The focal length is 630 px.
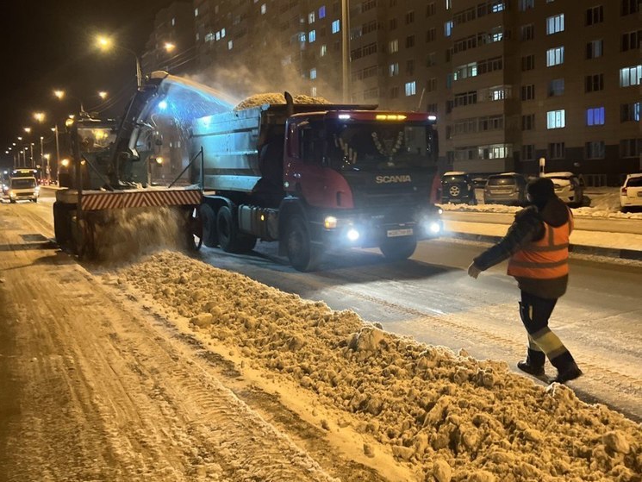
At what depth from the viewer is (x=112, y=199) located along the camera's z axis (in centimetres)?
1327

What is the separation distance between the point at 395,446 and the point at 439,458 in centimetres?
31

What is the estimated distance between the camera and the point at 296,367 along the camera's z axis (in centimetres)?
569

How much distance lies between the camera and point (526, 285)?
17.9ft

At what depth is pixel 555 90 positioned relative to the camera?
49.2m

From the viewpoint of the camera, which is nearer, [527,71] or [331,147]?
[331,147]

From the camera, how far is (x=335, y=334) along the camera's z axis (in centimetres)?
645

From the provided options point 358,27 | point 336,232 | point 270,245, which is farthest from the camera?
point 358,27

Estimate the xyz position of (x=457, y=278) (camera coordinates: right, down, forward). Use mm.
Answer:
(2302, 627, 10658)

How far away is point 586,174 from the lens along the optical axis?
156ft

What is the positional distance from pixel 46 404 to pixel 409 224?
24.4 ft

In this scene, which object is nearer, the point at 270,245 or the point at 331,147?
the point at 331,147

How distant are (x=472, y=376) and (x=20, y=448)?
331 cm

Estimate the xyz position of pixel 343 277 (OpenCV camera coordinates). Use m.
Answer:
(0.39, 0.63, 11.02)

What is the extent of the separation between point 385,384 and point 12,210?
33058 millimetres

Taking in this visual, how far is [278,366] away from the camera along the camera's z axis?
584 cm

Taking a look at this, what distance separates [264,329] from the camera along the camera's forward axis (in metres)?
6.87

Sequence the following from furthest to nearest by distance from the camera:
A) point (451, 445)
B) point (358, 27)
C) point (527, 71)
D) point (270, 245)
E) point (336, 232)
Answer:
point (358, 27) > point (527, 71) > point (270, 245) > point (336, 232) > point (451, 445)

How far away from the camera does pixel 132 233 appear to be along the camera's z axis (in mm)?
13700

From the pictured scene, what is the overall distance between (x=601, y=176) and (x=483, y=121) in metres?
12.2

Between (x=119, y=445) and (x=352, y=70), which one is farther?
(x=352, y=70)

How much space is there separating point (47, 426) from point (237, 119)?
9.83 m

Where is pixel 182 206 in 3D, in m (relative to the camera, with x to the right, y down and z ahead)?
(-3.15, -0.78, 14.29)
